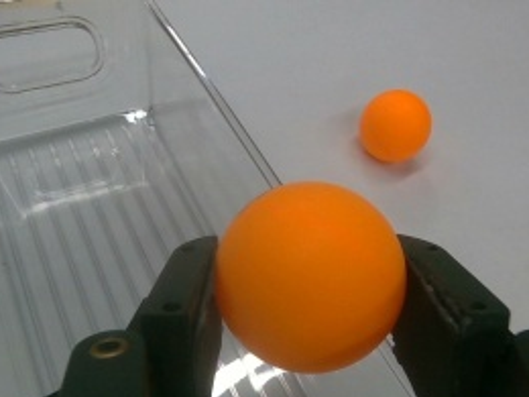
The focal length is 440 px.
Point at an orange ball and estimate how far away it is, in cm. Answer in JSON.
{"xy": [308, 261], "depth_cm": 6.7}
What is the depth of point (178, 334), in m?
0.071
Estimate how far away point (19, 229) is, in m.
0.205
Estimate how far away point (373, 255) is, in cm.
7.1
